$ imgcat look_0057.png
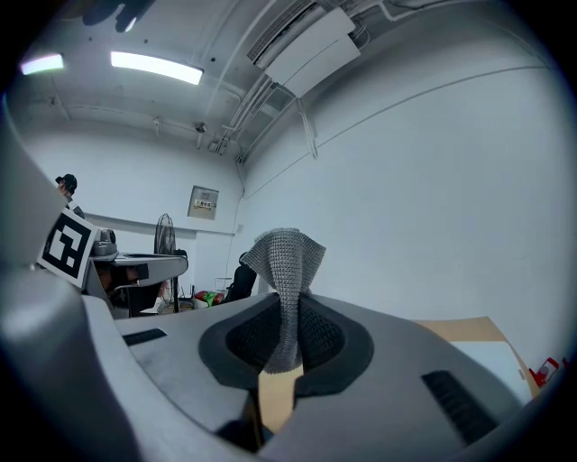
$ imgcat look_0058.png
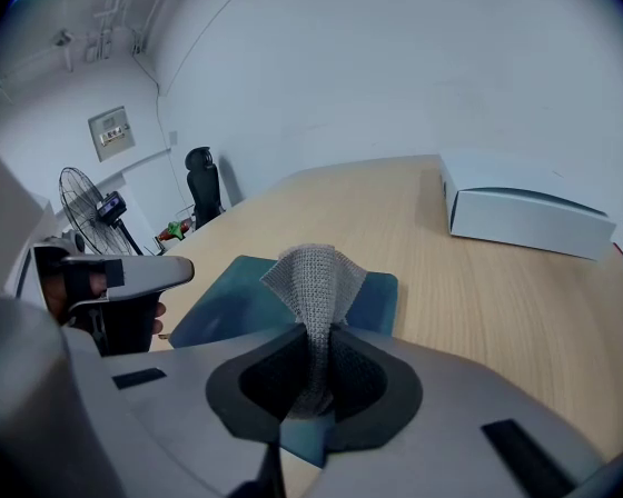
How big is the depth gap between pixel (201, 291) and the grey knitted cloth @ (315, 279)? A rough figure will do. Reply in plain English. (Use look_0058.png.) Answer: by 0.13 meters
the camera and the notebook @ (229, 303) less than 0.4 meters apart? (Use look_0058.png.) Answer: yep
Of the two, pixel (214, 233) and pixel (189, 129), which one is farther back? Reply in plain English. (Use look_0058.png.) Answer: Pixel (189, 129) is further.
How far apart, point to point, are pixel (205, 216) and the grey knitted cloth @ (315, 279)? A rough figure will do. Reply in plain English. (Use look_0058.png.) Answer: That's roughly 1.46 meters.
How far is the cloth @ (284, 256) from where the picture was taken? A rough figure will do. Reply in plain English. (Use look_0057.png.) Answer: It's roughly 0.10 meters from the lens.
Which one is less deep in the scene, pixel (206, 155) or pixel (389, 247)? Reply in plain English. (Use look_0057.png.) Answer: Pixel (389, 247), I think.
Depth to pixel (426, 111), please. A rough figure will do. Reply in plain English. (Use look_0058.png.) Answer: 0.46 meters.
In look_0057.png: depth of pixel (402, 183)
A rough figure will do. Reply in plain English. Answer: Around 0.63 meters.
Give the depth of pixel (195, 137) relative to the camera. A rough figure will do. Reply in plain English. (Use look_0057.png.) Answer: Looks like 1.90 meters.
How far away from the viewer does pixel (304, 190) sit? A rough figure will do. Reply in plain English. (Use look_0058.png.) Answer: That's 0.51 meters.
